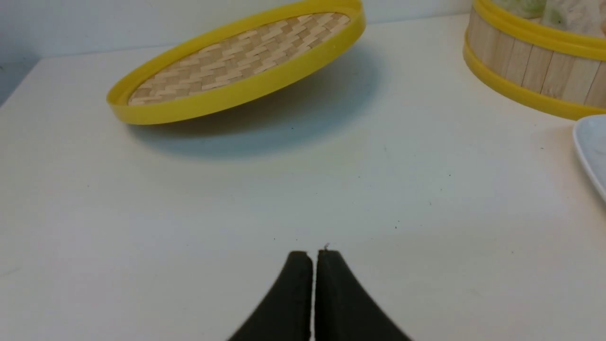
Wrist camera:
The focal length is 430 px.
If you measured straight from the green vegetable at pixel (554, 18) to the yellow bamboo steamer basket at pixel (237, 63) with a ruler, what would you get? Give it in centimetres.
33.7

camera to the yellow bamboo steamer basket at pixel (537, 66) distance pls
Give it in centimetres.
37.5

